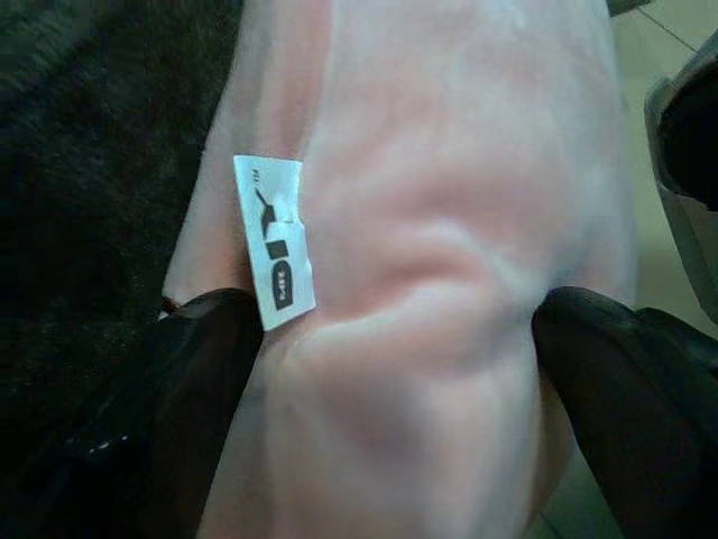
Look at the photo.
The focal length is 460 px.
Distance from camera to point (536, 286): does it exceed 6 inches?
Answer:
No
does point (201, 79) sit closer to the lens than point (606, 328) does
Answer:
No
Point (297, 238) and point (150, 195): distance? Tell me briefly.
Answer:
The distance separating point (297, 238) and point (150, 195) is roughly 1.5 inches.
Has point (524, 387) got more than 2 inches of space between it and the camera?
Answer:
Yes
